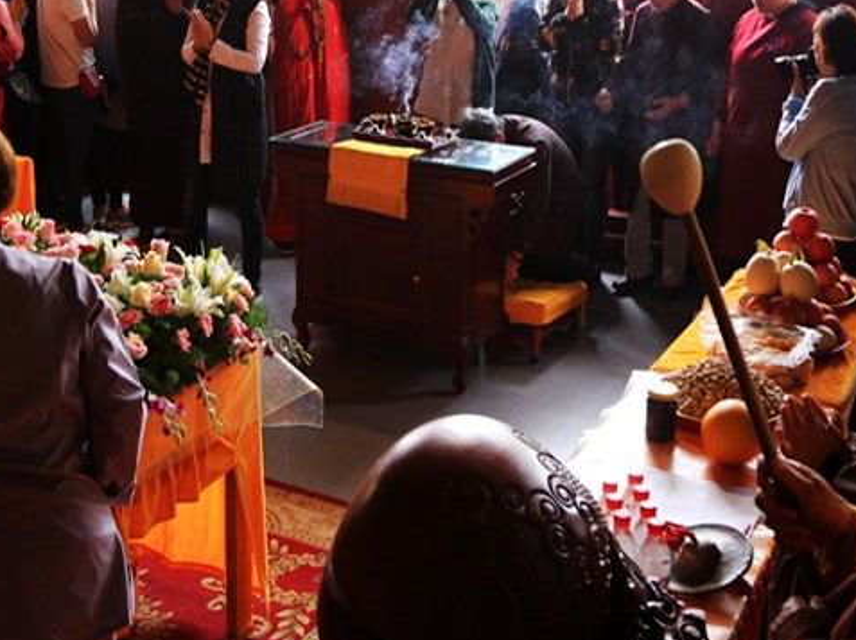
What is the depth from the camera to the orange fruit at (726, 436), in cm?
311.9
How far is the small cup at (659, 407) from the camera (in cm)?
330.1
